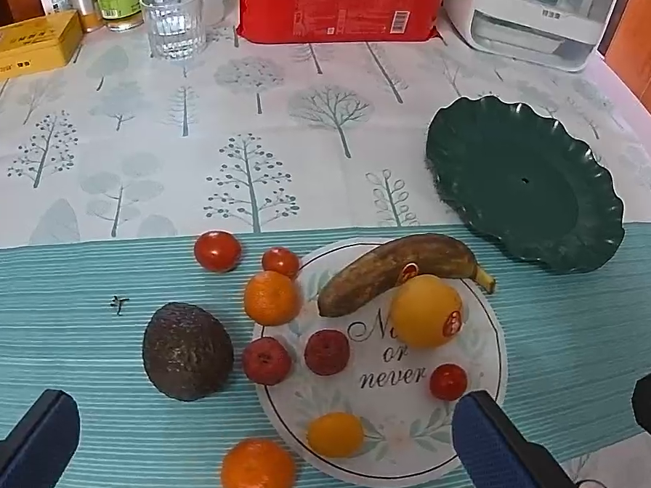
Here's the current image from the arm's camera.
Which item is narrower across in real life, the small orange @ (334,434) or the avocado?
Answer: the small orange
To land on the empty dark green scalloped plate @ (529,187), should the yellow tin @ (24,47) move up or down on screen?
Answer: down
camera fixed. does the avocado move left or right to get centred horizontally?
Answer: right
Which direction, right or left, would a robot push the avocado to get it to the brown banana?
Answer: right
